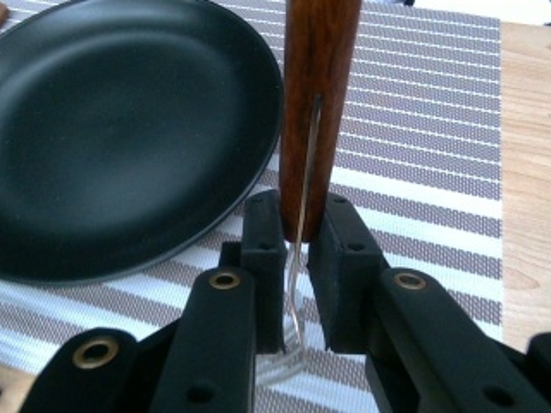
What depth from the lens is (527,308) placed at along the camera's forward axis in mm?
184

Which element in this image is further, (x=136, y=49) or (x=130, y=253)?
(x=136, y=49)

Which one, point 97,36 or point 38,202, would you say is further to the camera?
point 97,36

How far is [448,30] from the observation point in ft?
0.88

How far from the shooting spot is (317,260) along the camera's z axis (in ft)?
0.32

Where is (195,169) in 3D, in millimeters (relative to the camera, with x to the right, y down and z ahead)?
(-46, -21, 213)

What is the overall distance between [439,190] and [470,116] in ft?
0.19

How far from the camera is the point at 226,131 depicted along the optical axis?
223 mm

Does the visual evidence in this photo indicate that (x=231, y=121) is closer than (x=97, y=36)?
Yes

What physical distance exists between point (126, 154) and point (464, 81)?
0.22 meters

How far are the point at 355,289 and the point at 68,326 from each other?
0.550 feet

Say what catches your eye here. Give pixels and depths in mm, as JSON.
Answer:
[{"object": "striped mat", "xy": [429, 129], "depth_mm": 231}]

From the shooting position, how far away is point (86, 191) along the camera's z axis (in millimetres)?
210

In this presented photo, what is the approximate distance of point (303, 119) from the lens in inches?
2.87

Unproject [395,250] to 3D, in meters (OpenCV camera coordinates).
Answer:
(0.062, 0.023, 0.199)

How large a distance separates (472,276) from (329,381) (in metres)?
0.09

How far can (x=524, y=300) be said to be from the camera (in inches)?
7.33

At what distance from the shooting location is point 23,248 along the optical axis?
7.30 inches
